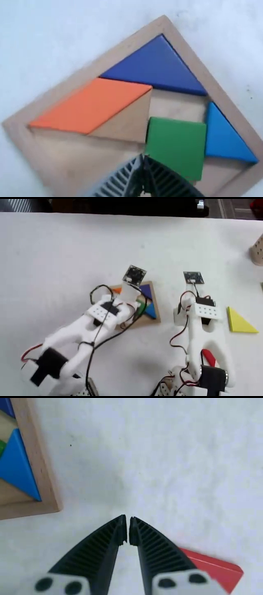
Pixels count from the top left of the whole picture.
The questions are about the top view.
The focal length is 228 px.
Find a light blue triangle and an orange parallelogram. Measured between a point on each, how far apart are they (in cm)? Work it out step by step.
Light blue triangle: at (222, 139), depth ~ 14.0 cm
Orange parallelogram: at (90, 104), depth ~ 13.5 cm
Gap across the image ~ 8.2 cm
Depth gap = 14.0 - 13.5 = 0.5 cm
Straight-line distance = sqrt(gap across the image**2 + depth gap**2) = sqrt(8.2**2 + 0.5**2) = 8.2 cm
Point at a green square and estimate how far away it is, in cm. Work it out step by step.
Position in the image: (177, 145)
Edges: (146, 145), (204, 153)
Size in the image = sqrt((204 - 146)**2 + (153 - 145)**2) = 59 px
Actual size ~ 3.5 cm
Depth = focal length * actual size / size in the image = 228 * 3.5 / 59 = 13.5 cm
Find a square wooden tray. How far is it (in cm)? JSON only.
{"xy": [217, 96], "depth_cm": 14.4}
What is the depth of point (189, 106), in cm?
14.8
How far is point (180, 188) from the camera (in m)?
0.10
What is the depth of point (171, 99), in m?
0.15
